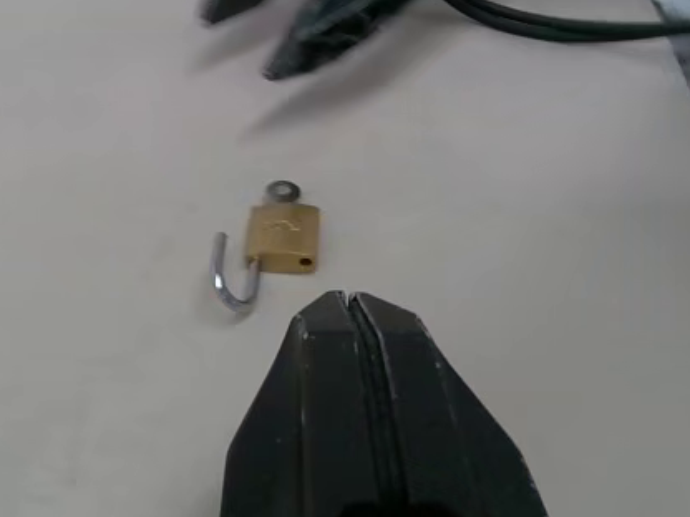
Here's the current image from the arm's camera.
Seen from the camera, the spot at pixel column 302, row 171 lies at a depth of 23.0cm.
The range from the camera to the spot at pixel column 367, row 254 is 20.9cm.
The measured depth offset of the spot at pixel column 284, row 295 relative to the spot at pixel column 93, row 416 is 3.1cm.
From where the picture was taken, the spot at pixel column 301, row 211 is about 21.1cm away.
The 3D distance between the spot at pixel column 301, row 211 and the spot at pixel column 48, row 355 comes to 8.8cm.
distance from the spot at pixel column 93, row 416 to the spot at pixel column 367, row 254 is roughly 9.5cm
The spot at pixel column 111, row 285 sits 18.9cm from the camera.
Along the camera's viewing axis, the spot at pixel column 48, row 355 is 17.2cm out.
